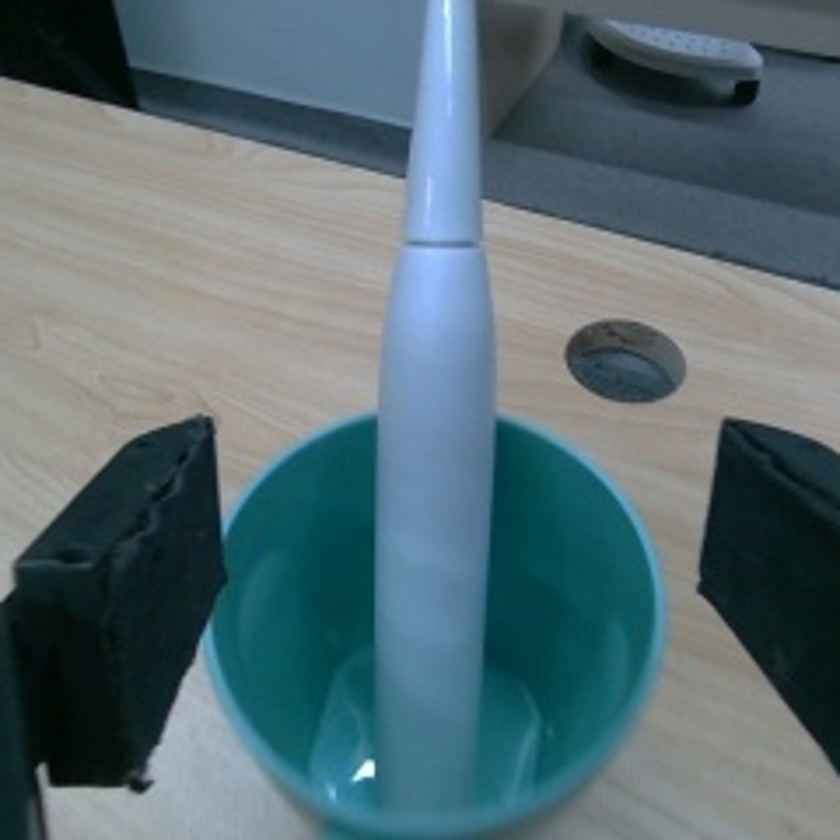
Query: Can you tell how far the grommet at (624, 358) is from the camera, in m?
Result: About 0.325 m.
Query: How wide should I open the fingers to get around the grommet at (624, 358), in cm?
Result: About 5.0 cm.
